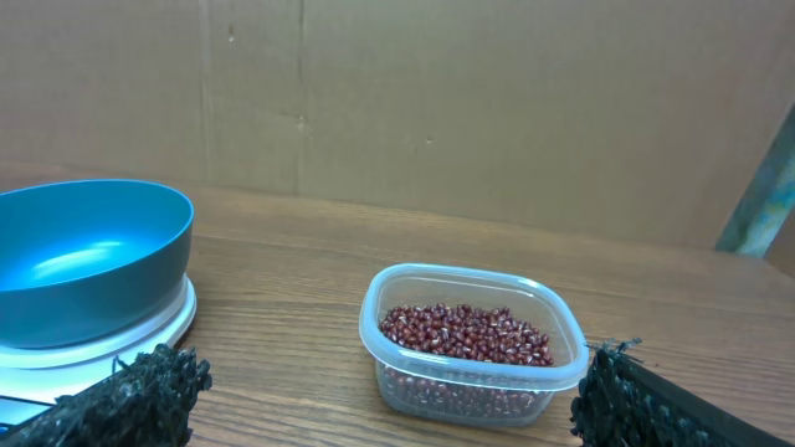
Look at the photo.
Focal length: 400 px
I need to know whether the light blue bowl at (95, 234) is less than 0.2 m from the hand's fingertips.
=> no
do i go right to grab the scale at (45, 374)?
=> no
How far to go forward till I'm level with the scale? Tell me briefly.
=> Roughly 0.125 m ahead of the tips.
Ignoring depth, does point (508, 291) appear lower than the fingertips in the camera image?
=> No.
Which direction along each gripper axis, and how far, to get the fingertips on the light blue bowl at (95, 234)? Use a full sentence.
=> Go 0.272 m to the left, 0.089 m down and 0.250 m forward.
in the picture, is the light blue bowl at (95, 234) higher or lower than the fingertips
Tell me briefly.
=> The light blue bowl at (95, 234) is higher in the picture.
